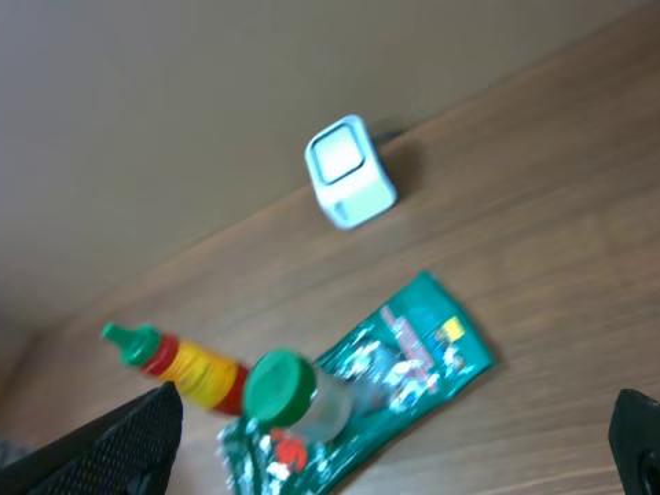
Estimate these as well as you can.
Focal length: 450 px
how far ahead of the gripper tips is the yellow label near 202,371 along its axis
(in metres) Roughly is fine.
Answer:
~0.29 metres
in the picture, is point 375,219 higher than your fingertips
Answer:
Yes
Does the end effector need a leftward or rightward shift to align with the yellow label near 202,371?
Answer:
Left
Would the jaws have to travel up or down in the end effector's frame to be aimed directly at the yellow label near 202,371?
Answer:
Down
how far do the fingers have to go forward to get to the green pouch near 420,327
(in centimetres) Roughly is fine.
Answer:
~29 centimetres
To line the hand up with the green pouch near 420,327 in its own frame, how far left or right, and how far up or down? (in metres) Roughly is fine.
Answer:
Right 0.02 metres, then down 0.18 metres
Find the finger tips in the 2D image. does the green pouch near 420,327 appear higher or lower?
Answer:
Higher
